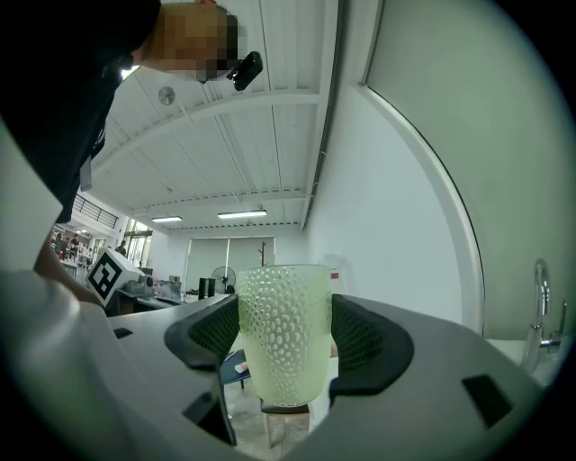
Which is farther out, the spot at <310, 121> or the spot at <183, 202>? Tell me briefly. That's the spot at <183, 202>.
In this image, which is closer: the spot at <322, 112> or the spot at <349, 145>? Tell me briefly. Looks like the spot at <349, 145>.
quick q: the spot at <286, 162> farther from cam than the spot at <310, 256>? nope
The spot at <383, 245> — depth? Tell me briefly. The camera is 0.71 metres from the spot at <383, 245>.
